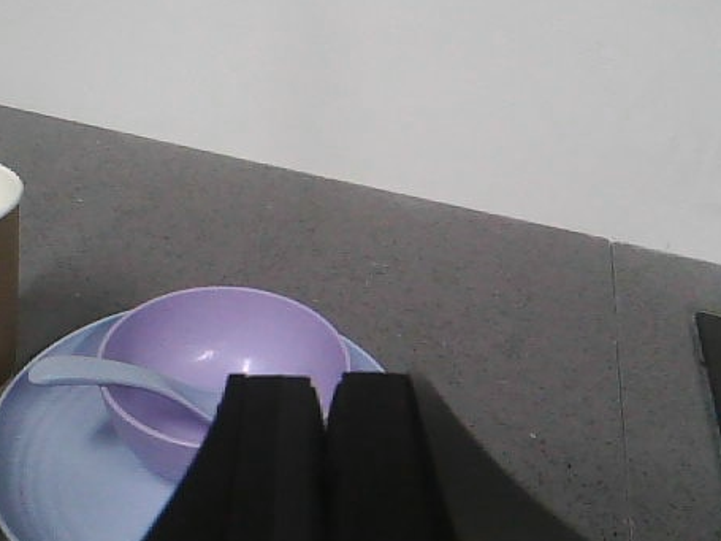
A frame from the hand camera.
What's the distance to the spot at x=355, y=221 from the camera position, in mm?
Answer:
699 millimeters
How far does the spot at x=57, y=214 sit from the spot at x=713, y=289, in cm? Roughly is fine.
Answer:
55 centimeters
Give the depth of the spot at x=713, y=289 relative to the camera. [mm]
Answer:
677 millimeters
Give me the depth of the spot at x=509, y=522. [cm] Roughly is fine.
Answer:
8 centimeters
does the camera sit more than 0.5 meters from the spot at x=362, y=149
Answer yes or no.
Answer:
yes
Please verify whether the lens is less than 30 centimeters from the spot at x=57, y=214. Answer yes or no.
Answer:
no
